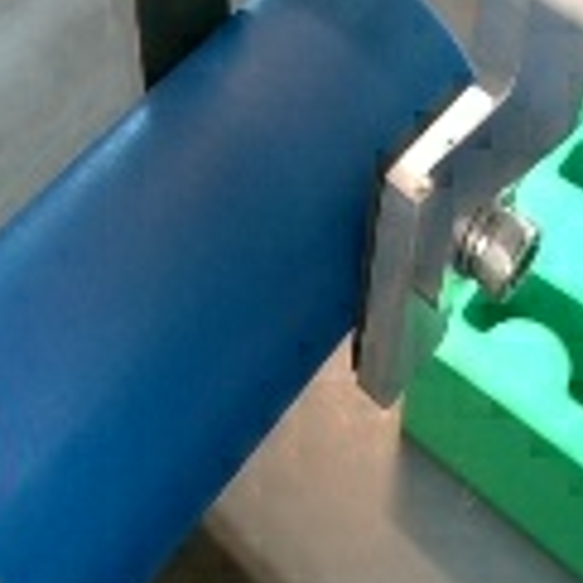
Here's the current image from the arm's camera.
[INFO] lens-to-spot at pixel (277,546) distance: 12.6 in
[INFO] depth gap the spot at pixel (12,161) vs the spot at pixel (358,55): 11.5 in
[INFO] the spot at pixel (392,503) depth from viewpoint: 13.0 in
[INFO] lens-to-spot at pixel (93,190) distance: 4.8 in
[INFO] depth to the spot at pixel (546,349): 12.2 in
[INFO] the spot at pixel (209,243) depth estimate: 4.7 in
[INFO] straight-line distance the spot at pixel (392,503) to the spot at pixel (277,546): 2.1 in
